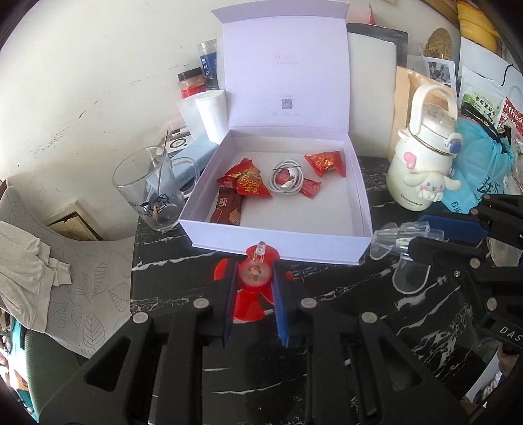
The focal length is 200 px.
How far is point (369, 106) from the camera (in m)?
0.285
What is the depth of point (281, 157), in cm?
36.6
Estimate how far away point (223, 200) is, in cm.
29.2
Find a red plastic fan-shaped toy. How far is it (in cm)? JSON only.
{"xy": [251, 276], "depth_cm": 10.3}
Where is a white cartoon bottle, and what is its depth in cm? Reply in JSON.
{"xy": [421, 160], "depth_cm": 18.7}
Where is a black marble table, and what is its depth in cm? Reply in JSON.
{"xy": [183, 287], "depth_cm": 22.9}
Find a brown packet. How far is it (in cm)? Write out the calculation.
Position in the image: (227, 209)
Edge pixels: (216, 205), (241, 208)
Span in the image = sqrt((241 - 216)^2 + (208 - 205)^2) = 25 px
True span ≈ 3.6 cm
Distance = focal length * true span / span in the image = 200 * 3.6 / 25 = 28.8 cm
